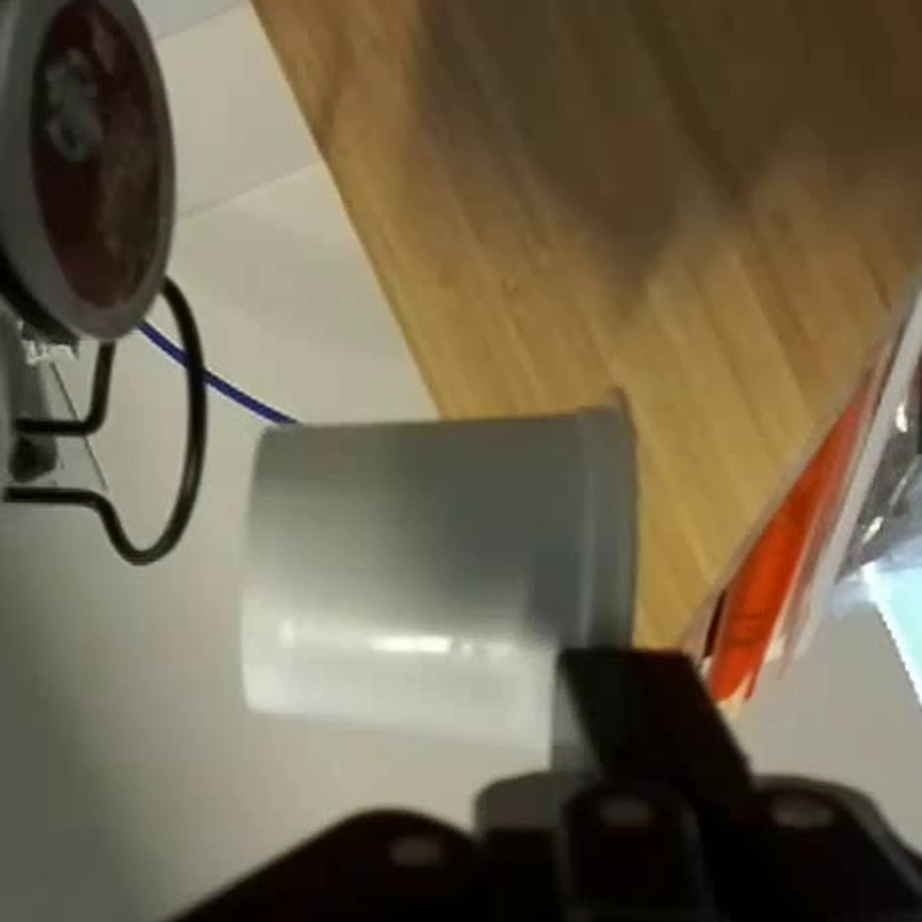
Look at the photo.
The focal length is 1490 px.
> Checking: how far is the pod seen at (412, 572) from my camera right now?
It's 17.8 cm away.
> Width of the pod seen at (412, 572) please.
Just about 4.8 cm.
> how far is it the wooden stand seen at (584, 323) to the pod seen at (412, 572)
The distance is about 12.9 cm.
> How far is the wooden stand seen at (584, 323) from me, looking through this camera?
It's about 29.1 cm away.
